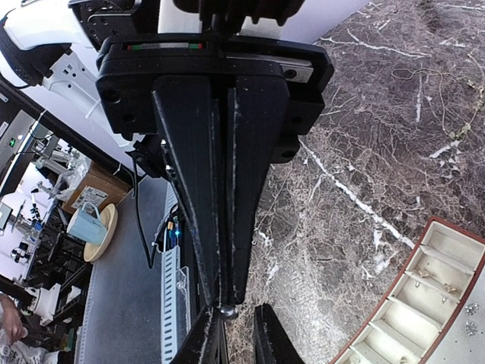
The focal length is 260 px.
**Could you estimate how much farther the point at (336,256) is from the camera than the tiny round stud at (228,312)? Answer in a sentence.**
The point at (336,256) sits 6.4 in further back.

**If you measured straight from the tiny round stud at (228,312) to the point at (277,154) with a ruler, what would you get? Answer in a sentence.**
It comes to 3.4 in.

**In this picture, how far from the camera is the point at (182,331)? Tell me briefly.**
Depth: 12.4 in.

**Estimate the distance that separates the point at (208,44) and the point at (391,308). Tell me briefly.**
Around 9.0 in.

